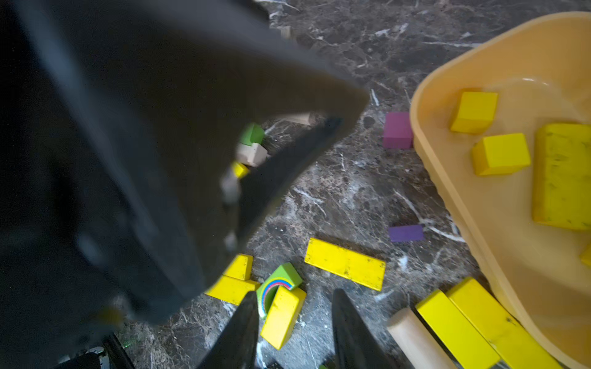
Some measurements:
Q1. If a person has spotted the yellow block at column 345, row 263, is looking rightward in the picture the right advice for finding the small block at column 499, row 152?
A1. yes

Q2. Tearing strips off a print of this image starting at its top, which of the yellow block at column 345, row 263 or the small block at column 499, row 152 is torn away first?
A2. the small block

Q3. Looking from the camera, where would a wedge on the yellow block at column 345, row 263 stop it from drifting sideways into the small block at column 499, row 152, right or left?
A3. right

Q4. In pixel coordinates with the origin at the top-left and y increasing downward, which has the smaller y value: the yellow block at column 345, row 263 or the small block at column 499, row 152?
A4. the small block

